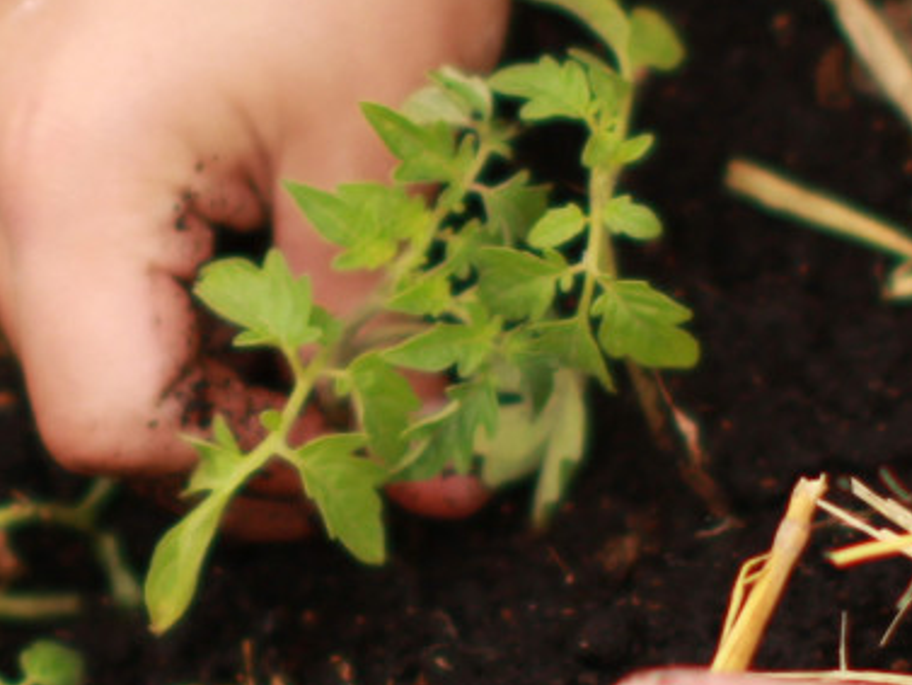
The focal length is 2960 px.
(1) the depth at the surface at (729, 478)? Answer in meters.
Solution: 0.409 meters
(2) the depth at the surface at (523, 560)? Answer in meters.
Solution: 0.407 meters
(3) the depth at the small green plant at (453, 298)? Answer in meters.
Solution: 0.366 meters
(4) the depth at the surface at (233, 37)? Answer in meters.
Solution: 0.398 meters
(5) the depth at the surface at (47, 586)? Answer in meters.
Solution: 0.433 meters
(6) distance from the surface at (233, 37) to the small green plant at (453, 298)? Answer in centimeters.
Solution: 5.9 centimeters
